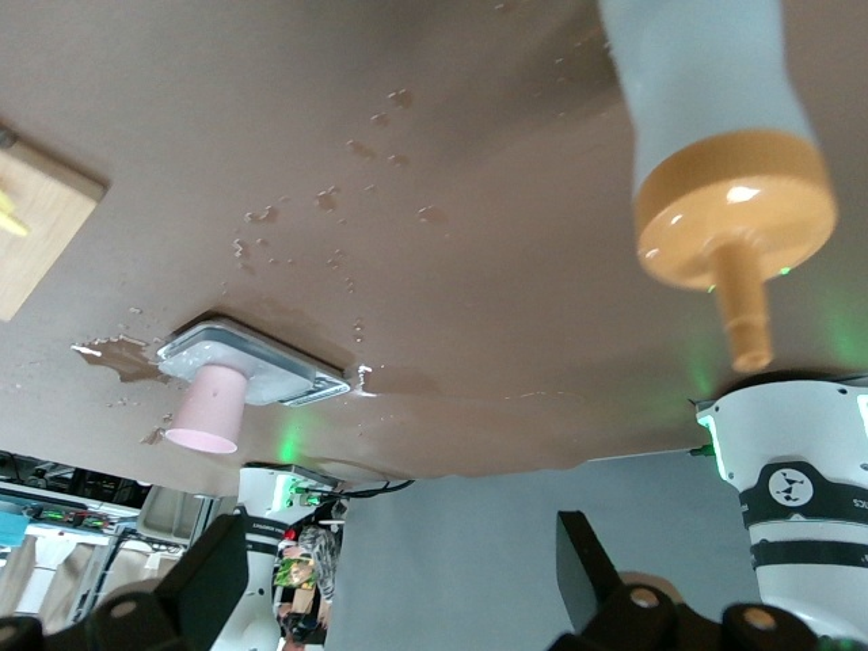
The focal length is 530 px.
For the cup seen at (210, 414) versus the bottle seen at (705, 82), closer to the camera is the bottle.
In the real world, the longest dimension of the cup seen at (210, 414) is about 4 in.
